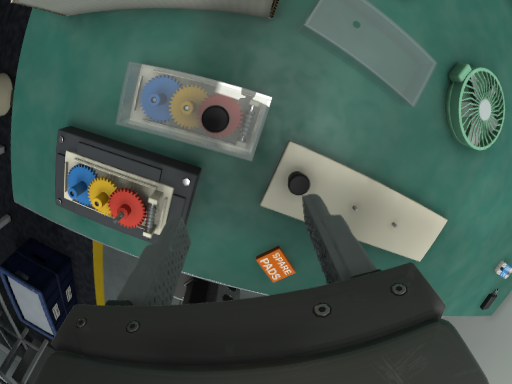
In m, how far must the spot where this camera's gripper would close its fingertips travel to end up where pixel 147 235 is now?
0.13

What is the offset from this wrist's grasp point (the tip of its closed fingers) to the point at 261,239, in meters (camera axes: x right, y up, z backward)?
(0.014, -0.038, -0.140)

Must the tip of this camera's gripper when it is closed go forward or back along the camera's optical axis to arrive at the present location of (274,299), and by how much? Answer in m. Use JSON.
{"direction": "back", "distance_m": 0.091}

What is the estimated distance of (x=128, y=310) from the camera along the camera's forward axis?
63 mm

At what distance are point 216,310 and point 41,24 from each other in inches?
14.21

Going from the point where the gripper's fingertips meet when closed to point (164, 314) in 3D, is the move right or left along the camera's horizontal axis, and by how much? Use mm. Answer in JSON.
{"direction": "left", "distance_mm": 18}

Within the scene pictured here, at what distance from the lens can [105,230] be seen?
11.16 inches

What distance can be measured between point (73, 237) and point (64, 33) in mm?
1399

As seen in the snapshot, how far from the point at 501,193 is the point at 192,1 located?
1.669 ft

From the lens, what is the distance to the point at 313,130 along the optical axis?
243 millimetres

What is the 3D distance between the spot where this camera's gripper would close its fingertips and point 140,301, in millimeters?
81

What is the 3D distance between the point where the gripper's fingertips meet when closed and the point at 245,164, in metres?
0.11

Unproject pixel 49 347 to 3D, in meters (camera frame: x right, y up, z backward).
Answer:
(-2.363, -1.780, -1.790)

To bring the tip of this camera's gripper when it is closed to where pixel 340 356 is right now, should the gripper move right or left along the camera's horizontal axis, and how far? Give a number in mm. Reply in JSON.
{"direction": "right", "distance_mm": 24}

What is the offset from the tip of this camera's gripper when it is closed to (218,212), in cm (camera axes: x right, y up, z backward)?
(-3.4, -0.5, -12.5)

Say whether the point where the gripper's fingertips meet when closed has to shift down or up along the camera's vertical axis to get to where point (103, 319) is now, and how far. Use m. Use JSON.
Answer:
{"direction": "down", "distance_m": 0.021}

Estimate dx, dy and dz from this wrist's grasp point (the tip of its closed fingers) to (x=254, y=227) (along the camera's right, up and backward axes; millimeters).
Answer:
(6, -23, -133)

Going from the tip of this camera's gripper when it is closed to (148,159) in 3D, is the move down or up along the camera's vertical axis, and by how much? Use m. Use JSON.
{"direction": "up", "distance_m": 0.049}

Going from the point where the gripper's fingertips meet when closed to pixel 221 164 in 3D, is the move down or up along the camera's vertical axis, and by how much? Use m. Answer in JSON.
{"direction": "up", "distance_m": 0.046}

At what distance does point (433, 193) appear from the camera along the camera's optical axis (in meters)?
0.28
